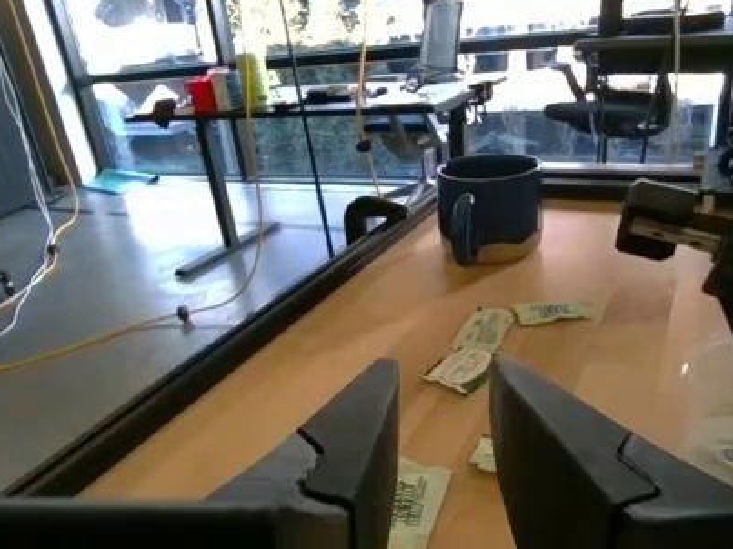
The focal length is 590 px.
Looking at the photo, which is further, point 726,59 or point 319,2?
point 319,2

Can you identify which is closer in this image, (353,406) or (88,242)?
(353,406)

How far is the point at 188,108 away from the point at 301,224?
3.964 feet

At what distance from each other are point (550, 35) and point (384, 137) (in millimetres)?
1178

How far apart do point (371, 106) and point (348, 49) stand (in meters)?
1.550

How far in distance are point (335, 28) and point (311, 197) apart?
3.392ft

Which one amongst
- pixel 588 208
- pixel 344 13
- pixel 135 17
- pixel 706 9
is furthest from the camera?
pixel 135 17

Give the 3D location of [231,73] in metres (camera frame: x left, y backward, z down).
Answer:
(0.546, -2.435, -0.819)

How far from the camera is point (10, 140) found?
169.10 inches

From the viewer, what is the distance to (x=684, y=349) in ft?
1.326

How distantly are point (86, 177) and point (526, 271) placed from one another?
15.864 feet

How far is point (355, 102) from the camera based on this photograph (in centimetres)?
217.8

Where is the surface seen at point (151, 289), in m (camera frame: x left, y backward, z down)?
(1.070, -2.986, 0.079)

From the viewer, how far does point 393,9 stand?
3.286 metres

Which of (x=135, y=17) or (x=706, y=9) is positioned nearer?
(x=706, y=9)

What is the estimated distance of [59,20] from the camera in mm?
4329

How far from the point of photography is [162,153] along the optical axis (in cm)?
454.8

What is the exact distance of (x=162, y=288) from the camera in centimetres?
299.8

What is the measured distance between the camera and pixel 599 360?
40.5 cm

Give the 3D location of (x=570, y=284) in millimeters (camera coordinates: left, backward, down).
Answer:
(-183, -518, 9)

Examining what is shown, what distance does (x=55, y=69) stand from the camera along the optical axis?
439.6 centimetres

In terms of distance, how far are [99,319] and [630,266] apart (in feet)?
8.663

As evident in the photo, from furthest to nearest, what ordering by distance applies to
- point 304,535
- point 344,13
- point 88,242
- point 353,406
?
point 88,242, point 344,13, point 353,406, point 304,535
